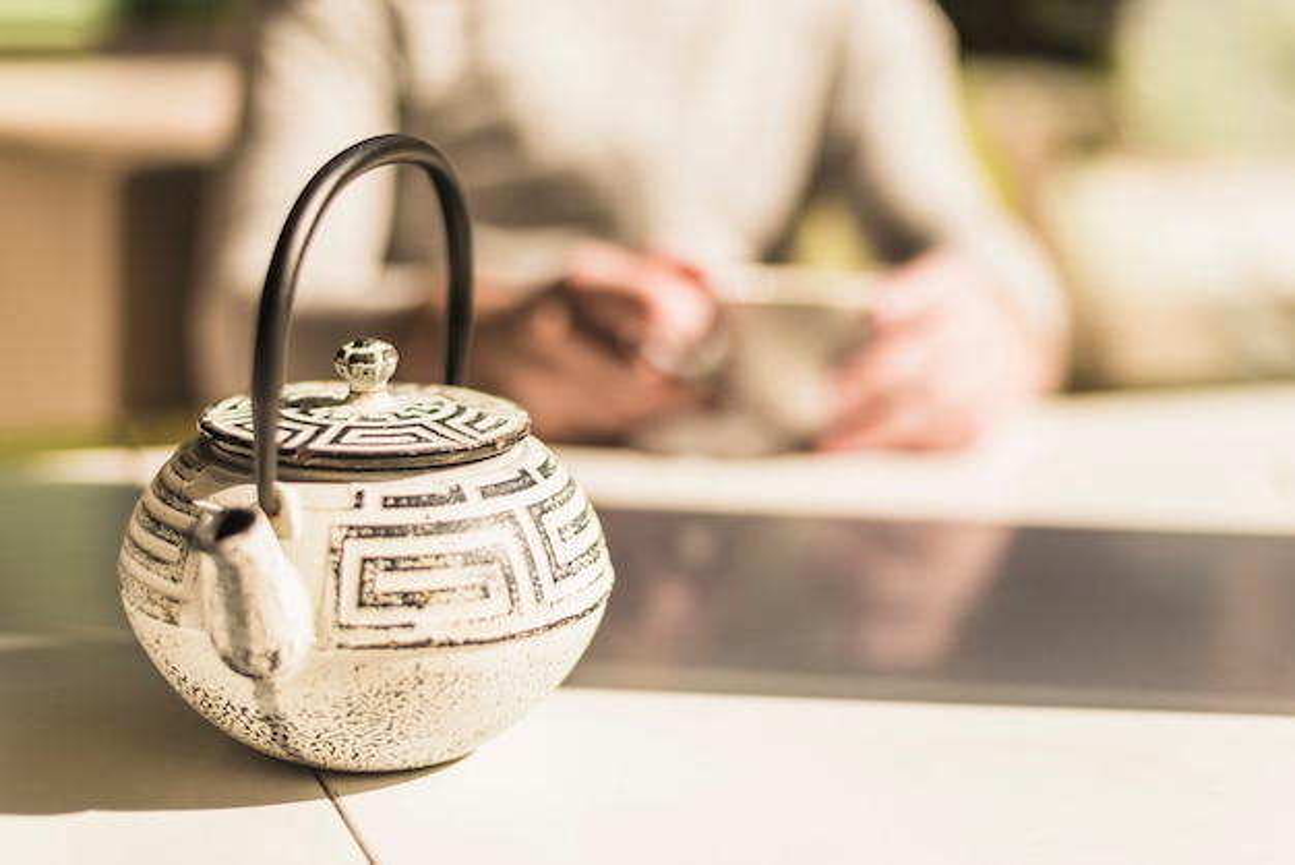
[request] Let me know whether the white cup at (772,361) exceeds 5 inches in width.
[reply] No.
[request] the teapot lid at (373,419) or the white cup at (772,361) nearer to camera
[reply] The teapot lid.
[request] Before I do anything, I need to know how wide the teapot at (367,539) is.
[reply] 5.1 inches.
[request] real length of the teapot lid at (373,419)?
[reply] 3.6 inches.
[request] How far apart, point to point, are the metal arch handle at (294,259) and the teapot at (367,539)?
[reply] 3.0 inches.
